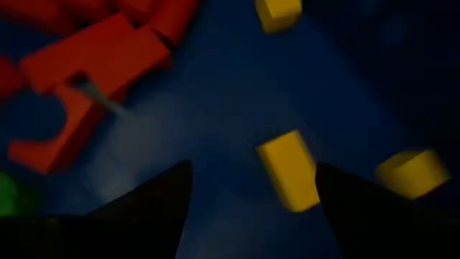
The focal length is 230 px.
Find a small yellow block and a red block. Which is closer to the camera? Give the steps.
Small yellow block: at (278, 11), depth ≈ 19.6 cm
Red block: at (40, 14), depth ≈ 17.1 cm
Compare the depths: 17.1 < 19.6
Closer: red block
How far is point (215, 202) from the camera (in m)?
0.200
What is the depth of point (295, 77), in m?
0.219
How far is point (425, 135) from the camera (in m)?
0.200
